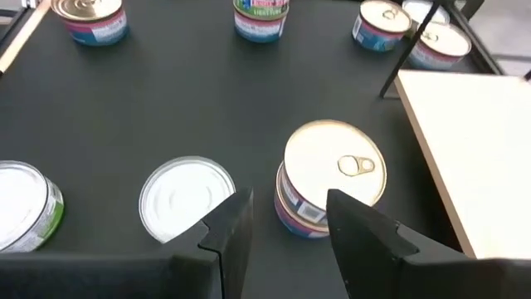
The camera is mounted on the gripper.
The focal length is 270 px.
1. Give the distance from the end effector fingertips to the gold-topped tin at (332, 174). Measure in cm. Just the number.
11.7
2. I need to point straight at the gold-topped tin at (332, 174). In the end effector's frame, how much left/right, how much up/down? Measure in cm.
4.3 right and 3.9 down
